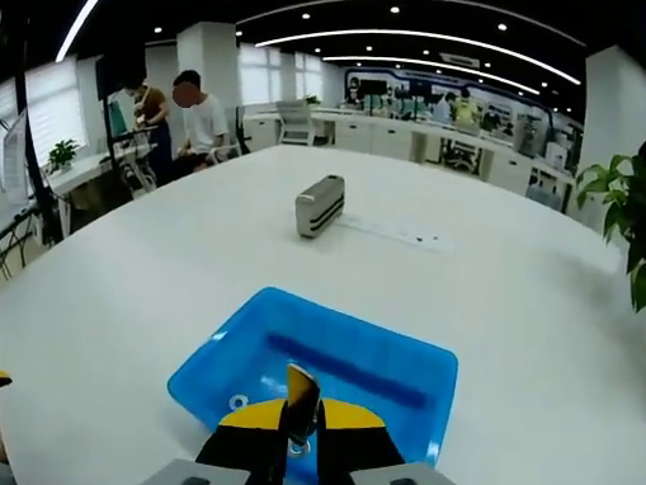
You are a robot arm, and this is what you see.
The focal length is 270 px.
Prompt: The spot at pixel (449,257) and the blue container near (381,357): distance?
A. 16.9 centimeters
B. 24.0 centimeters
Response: B

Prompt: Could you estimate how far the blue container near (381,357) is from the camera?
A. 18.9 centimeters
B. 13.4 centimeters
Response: A

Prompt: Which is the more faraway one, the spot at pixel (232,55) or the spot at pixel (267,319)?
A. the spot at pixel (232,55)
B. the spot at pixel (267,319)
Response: A

